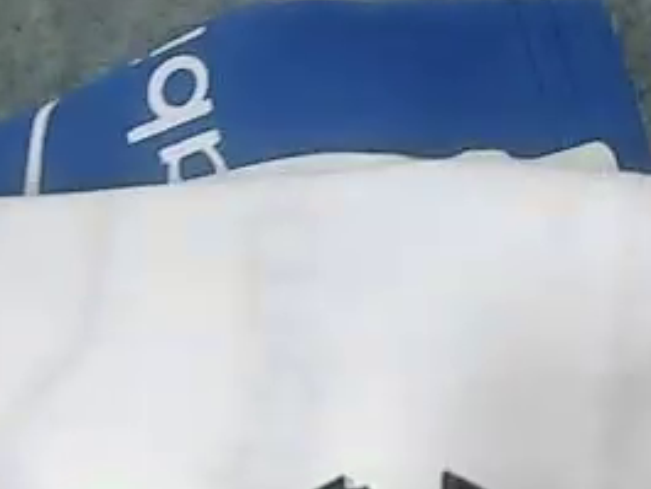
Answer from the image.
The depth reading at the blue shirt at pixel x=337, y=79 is 21 cm.
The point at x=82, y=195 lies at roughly 20 cm from the camera.
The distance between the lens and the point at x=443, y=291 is 18 cm.
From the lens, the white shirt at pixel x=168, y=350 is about 19 cm away.
